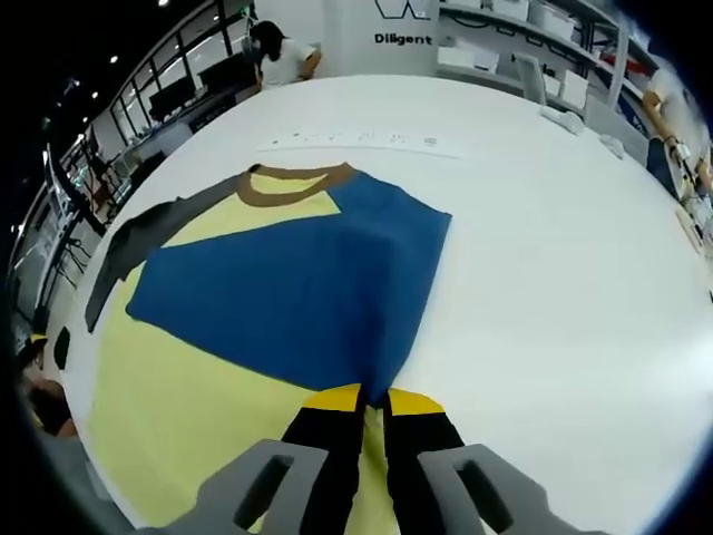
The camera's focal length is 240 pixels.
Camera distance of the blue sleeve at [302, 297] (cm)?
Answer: 14.1 cm
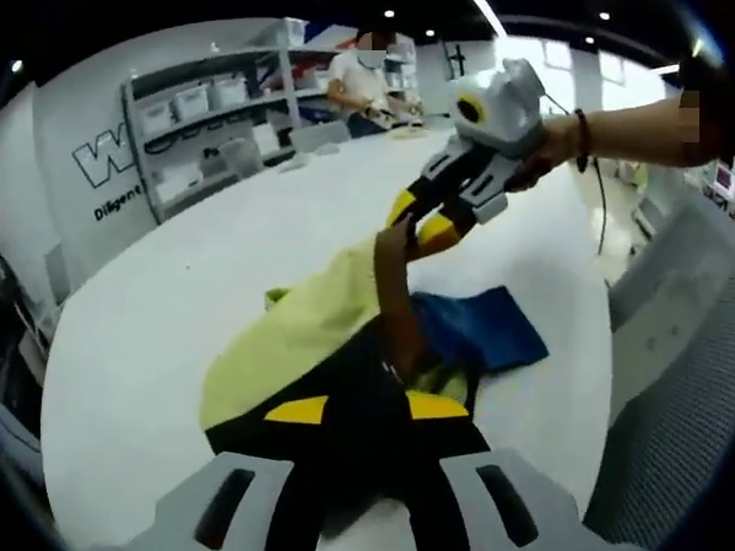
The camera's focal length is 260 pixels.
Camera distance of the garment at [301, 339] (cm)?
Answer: 13.9 cm
